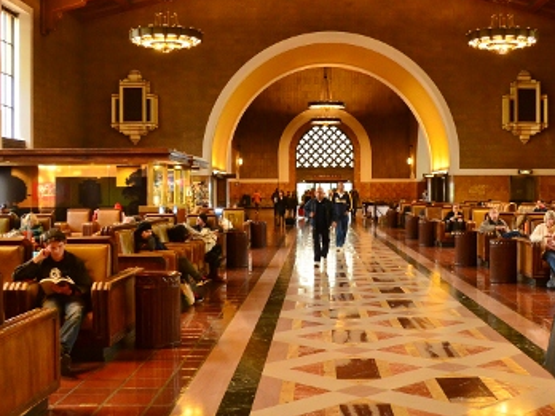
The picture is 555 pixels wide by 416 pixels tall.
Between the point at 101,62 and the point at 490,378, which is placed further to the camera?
the point at 101,62

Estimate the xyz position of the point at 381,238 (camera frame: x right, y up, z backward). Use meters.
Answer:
(2.72, -0.79, -21.14)

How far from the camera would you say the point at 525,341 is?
6.72m

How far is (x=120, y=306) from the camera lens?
21.5 feet

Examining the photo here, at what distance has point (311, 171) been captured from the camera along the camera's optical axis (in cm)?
3857

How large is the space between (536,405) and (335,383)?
1336mm

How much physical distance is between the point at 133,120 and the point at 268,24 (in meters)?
4.86

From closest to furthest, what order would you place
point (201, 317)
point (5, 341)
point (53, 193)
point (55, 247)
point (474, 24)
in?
point (5, 341) → point (55, 247) → point (201, 317) → point (53, 193) → point (474, 24)

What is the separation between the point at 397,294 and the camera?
32.9 feet

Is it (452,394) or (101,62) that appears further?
(101,62)

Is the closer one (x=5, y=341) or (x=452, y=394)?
(x=5, y=341)

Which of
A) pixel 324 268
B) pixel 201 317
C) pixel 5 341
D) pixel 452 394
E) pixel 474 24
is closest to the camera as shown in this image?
pixel 5 341

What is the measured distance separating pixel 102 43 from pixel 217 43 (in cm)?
332

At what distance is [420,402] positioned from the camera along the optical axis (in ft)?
16.0

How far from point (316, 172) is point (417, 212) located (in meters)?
16.5

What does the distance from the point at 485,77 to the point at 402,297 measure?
53.3ft

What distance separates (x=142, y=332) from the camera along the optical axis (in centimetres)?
680

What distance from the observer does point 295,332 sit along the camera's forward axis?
294 inches

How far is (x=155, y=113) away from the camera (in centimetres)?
2423

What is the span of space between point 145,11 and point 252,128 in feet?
43.1

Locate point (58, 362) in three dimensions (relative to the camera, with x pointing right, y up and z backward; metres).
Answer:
(-1.27, -0.90, -4.89)

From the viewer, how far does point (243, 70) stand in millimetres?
24264

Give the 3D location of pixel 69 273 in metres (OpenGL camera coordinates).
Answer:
(-1.53, -0.48, -6.23)
